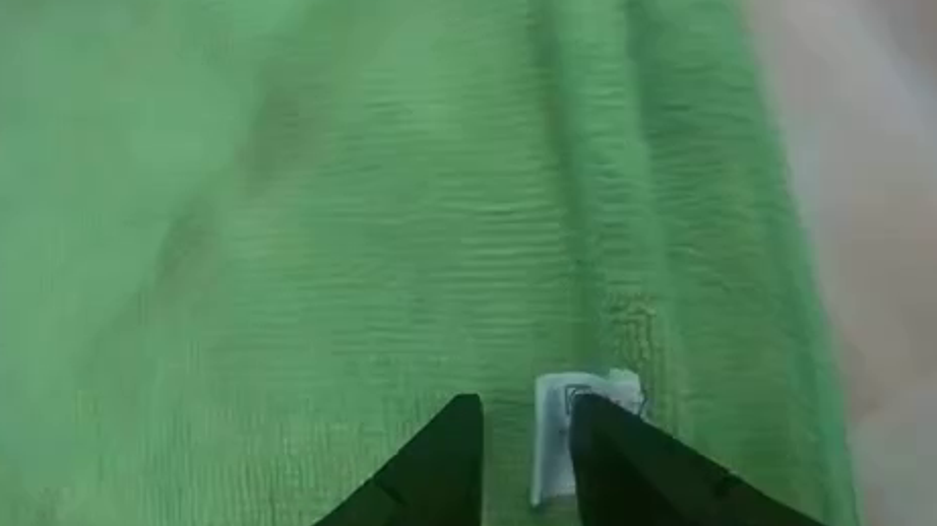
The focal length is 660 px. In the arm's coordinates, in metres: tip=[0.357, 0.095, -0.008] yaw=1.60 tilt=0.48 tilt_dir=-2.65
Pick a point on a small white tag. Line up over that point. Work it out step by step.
Small white tag: at (557, 384)
Going straight down, the gripper lands at: (532, 411)
Gap right in the picture ~ 0.005 m
Gap up in the picture ~ 0.005 m
Picture right, in the arm's axes = (cos(yaw), sin(yaw)) = (cos(1.60), sin(1.60)) = (-0.029, 1.000)
Picture up, in the arm's axes = (-sin(yaw), cos(yaw)) = (-1.000, -0.029)
Move = gap right * picture right + gap up * picture up = 0.005 * (-0.029, 1.000) + 0.005 * (-1.000, -0.029) = (-0.005, 0.005) m
New position = tip + move = (0.357, 0.095) + (-0.005, 0.005) = (0.352, 0.100) m
Distance to move = sqrt((-0.005)**2 + 0.005**2) = 0.007 m
Lined up to begin with (within 0.02 m)? 0.007 < 0.02, so yes
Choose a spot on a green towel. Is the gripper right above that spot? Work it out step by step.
Green towel: at (261, 187)
Going straight down, the gripper lands at: (532, 411)
Gap right in the picture ~ -0.054 m
Gap up in the picture ~ 0.043 m
Picture right, in the arm's axes = (cos(yaw), sin(yaw)) = (cos(1.60), sin(1.60)) = (-0.029, 1.000)
Picture up, in the arm's axes = (-sin(yaw), cos(yaw)) = (-1.000, -0.029)
Move = gap right * picture right + gap up * picture up = -0.054 * (-0.029, 1.000) + 0.043 * (-1.000, -0.029) = (-0.041, -0.055) m
New position = tip + move = (0.357, 0.095) + (-0.041, -0.055) = (0.316, 0.040) m
Distance to move = sqrt((-0.041)**2 + (-0.055)**2) = 0.069 m
Lined up (within 0.02 m)? 0.069 >= 0.02, so no
